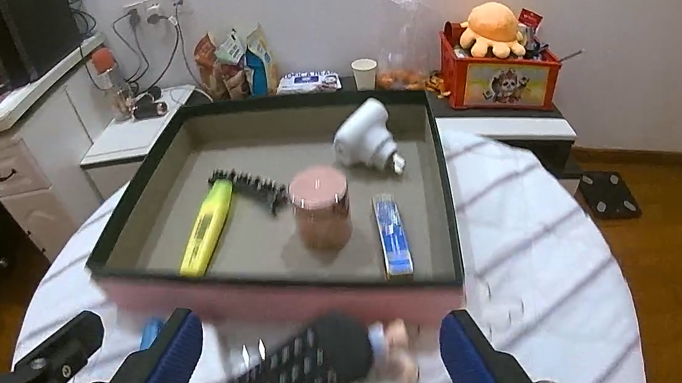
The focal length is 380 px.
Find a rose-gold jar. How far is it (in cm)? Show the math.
Position in the image: (317, 193)
Endpoints: (315, 166), (325, 249)
Size in the image = sqrt((325 - 315)^2 + (249 - 166)^2) = 84 px
Actual size ≈ 6.6 cm
Distance from the camera = focal length * actual size / size in the image = 380 * 6.6 / 84 = 29.9 cm
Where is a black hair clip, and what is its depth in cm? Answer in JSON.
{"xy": [258, 188], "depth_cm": 36.2}
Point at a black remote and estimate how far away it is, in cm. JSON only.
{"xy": [331, 353], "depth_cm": 19.5}
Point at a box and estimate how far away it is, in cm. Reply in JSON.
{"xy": [227, 126], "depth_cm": 42.7}
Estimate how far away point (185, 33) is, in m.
1.111
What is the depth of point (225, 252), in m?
0.326
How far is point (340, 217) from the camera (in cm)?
29.4
